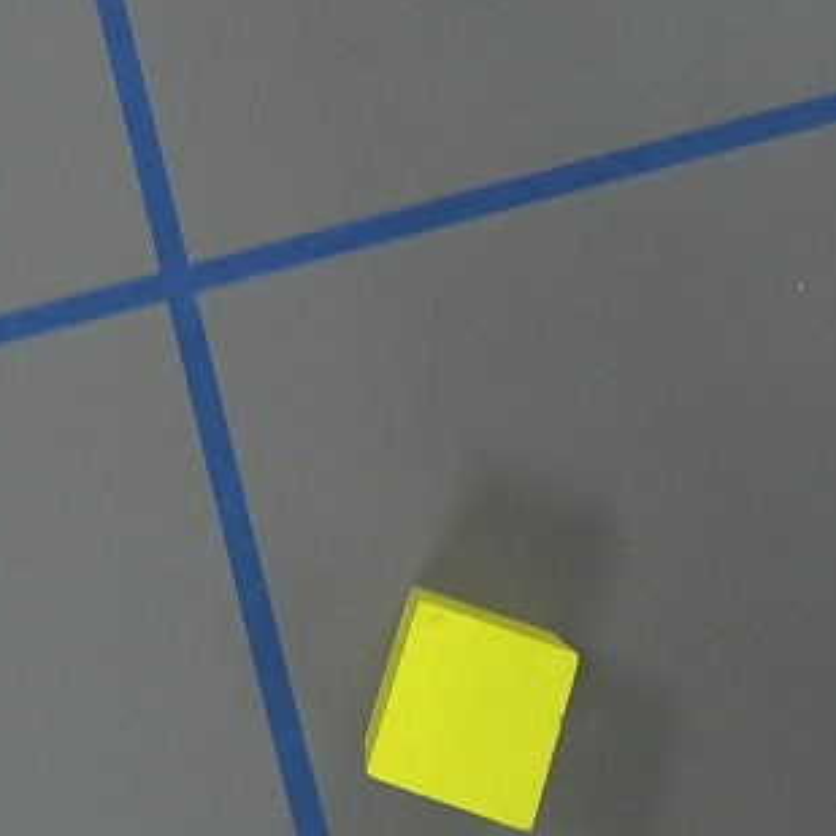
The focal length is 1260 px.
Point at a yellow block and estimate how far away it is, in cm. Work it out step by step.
Location: (480, 680)
Opposite edges: (441, 800), (502, 618)
Apparent size = √((502 − 441)² + (800 − 618)²) = 192 px
Actual size ≈ 5.5 cm
Depth = focal length × actual size ÷ apparent size = 1260 × 5.5 ÷ 192 = 36.1 cm
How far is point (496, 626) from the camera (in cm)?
37.3
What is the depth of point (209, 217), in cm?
43.5
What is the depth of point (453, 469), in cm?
42.1
